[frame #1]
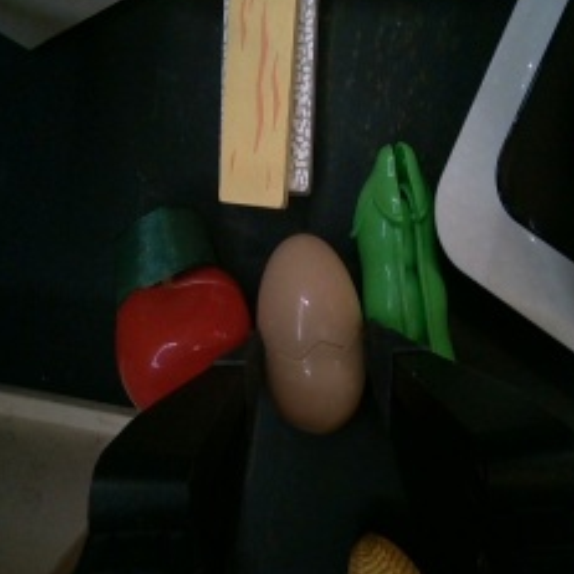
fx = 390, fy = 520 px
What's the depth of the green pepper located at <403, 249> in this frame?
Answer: Estimated at 6.0 inches.
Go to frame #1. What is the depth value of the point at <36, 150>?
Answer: It's 8.0 inches away.
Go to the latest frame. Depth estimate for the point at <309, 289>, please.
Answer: Close to 5.5 inches.
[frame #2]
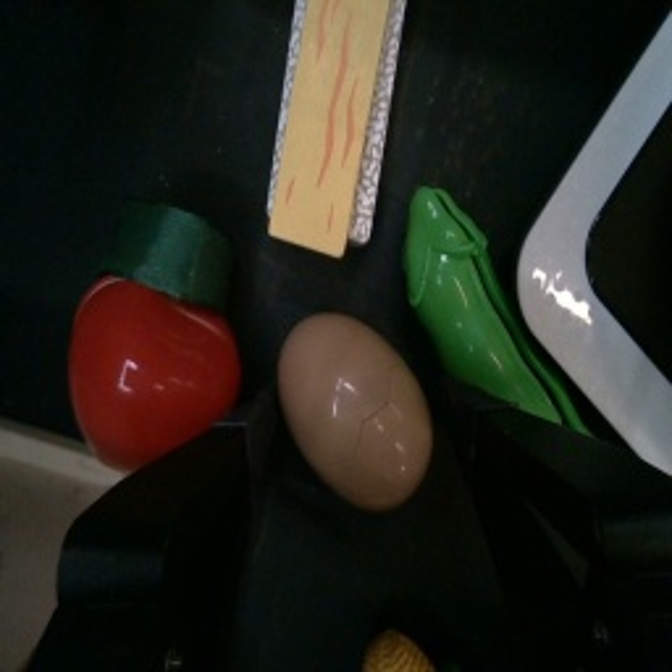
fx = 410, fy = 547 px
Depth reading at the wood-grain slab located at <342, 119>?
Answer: I'd estimate 5.3 inches.
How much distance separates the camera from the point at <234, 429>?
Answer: 4.5 inches.
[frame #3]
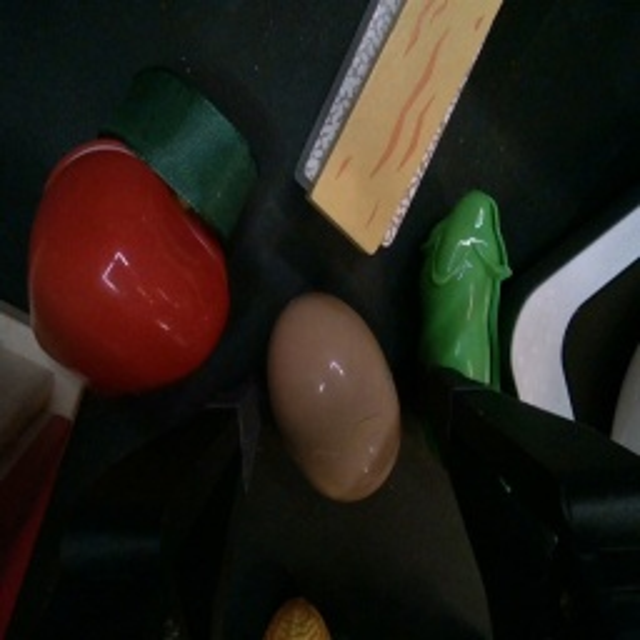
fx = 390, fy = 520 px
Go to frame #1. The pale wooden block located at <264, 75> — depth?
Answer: Around 5.9 inches.
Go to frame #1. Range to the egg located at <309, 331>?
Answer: Roughly 5.4 inches from the viewpoint.
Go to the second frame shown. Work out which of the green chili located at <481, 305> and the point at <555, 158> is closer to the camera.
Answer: The green chili located at <481, 305>, by the look of it.
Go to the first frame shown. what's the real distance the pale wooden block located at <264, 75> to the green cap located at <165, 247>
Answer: They're about 2.6 inches apart.
